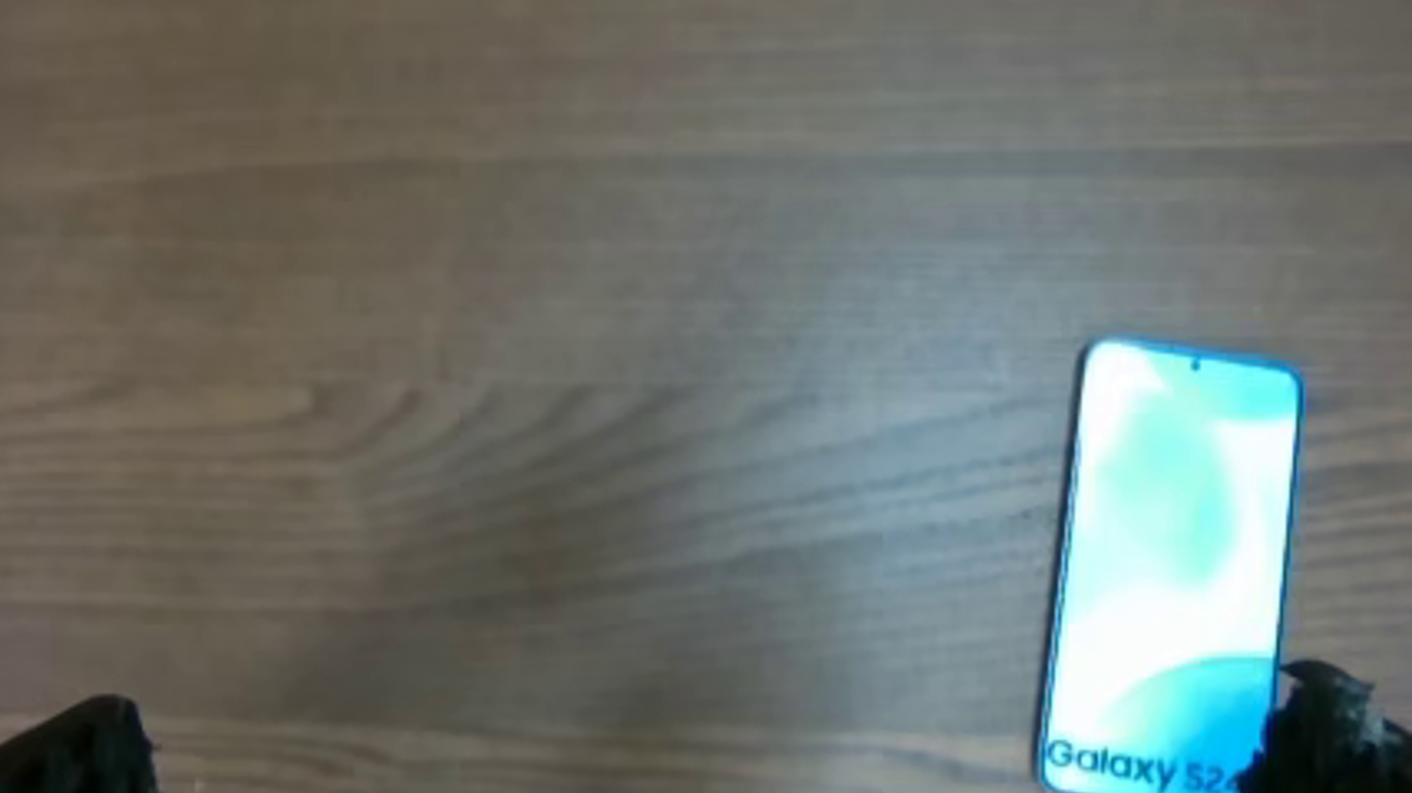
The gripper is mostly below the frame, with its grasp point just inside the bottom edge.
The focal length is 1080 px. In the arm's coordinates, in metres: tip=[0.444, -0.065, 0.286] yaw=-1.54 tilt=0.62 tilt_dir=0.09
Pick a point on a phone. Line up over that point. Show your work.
Phone: pixel (1188, 417)
Going straight down, the gripper lands at: (698, 602)
Offset right in the picture ~ 0.171 m
Offset up in the picture ~ 0.066 m
Picture right, in the arm's axes = (cos(yaw), sin(yaw)) = (cos(-1.54), sin(-1.54)) = (0.031, -1.000)
Picture up, in the arm's axes = (-sin(yaw), cos(yaw)) = (1.000, 0.031)
Move = offset right * picture right + offset up * picture up = 0.171 * (0.031, -1.000) + 0.066 * (1.000, 0.031) = (0.071, -0.169) m
Target = tip + move = (0.444, -0.065) + (0.071, -0.169) = (0.515, -0.234) m
Distance to move = sqrt(0.071**2 + (-0.169)**2) = 0.183 m
Lined up before moving (within 0.02 m)? 0.183 >= 0.02, so no
